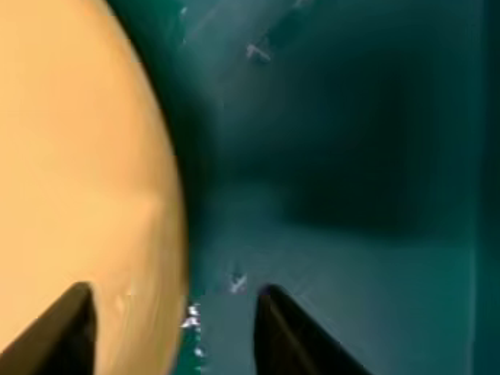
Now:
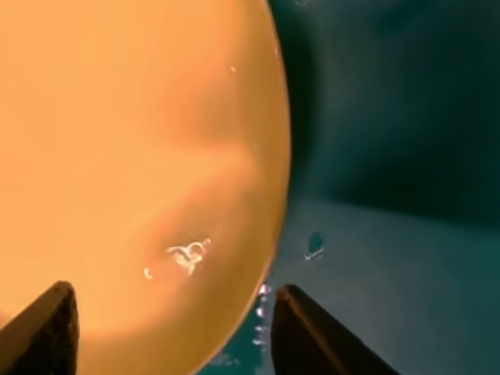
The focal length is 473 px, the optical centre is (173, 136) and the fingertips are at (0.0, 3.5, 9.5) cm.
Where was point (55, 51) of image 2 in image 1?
out of view
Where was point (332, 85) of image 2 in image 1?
[224, 114]
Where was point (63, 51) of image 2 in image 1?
out of view
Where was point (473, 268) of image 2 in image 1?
[384, 272]
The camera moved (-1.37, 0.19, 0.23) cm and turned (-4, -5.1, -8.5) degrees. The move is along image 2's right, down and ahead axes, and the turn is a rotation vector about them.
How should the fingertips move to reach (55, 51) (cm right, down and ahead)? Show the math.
Same point in image 1: out of view, so can't triangulate
Estimated depth ≈ 13.7 cm
Right of the camera = (x − centre x) × depth ÷ focal length = (55 − 173) × 13.7 ÷ 473 = -3.4 cm
Down from the camera = (y − centre y) × depth ÷ focal length = (51 − 136) × 13.7 ÷ 473 = -2.5 cm
Offset = (right, down, depth) − fingertips = (-3.4, -2.5, 13.7) − (0.0, 3.5, 9.5) = (-3.4, -6.0, 4.2) cm
Would the fingertips close on that exact spot? no
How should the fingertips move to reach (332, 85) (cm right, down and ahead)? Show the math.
Same point in image 1: (224, 114)
Lens distortion: small
Without the rotation = (224, 114) rotated by (4, 5.1, 8.5) degrees = (273, 91)
Shift in x = 273 − 332 = -59 px
Pixels from centre = 273 − 173 = 100 px
Depth = (focal length × move right − pixels from centre × move ahead) ÷ shift = (473 × (-1.37) − 100 × 0.23) ÷ (-59) = (-648.01 − 23) ÷ (-59) = -671.01 ÷ (-59) = 11.4 cm
Right of the camera = (x − centre x) × depth ÷ focal length = (332 − 173) × 11.4 ÷ 473 = 3.8 cm
Down from the camera = (y − centre y) × depth ÷ focal length = (85 − 136) × 11.4 ÷ 473 = -1.2 cm
Offset = (right, down, depth) − fingertips = (3.8, -1.2, 11.4) − (0.0, 3.5, 9.5) = (3.8, -4.7, 1.9) cm
Would the fingertips close on that exact spot? no
